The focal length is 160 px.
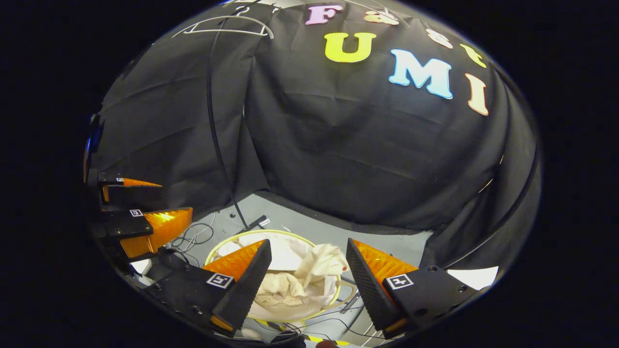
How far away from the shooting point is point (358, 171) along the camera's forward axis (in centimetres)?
79.4

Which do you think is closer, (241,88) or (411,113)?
(411,113)

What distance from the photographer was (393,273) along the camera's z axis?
0.078 metres

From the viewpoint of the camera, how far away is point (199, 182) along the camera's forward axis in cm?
81.7

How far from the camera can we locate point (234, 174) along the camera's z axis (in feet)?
3.326

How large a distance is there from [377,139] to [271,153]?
616 mm

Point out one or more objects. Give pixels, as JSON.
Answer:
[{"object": "hanger", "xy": [227, 29]}]

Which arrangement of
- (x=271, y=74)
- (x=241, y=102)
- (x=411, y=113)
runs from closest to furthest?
(x=411, y=113) < (x=271, y=74) < (x=241, y=102)

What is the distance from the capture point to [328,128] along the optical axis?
0.742 m

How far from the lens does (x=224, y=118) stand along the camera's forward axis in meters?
0.779

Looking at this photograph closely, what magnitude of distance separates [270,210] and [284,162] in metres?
0.389

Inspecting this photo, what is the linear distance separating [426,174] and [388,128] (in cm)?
35.1

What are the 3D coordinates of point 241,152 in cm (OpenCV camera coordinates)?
(-45.7, -18.5, 93.8)

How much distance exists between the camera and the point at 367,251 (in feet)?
0.386

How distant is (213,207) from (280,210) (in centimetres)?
52.1

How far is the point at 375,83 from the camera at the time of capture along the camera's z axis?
560 millimetres

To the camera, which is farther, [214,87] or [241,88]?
[241,88]

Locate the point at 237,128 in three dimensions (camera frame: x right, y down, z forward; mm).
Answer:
(-471, -361, 873)
